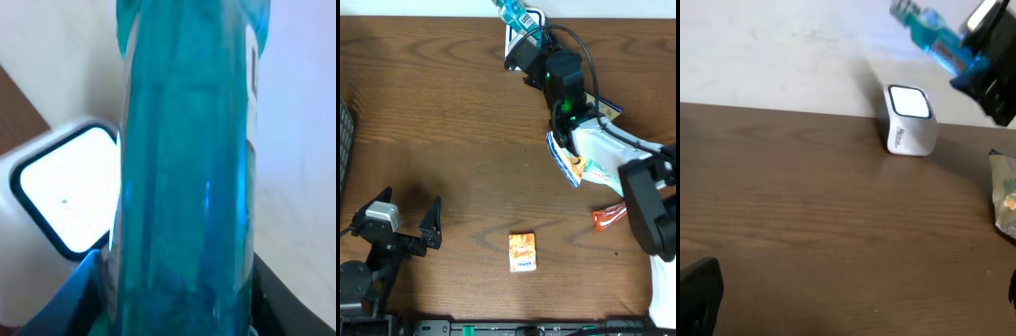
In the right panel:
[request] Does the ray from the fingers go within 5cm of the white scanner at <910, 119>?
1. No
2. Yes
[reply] 1.
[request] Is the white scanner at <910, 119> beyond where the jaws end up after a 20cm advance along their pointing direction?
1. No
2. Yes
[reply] 2.
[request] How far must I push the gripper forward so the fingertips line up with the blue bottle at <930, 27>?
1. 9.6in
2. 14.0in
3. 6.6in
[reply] 2.
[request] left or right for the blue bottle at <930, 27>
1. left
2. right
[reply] 2.
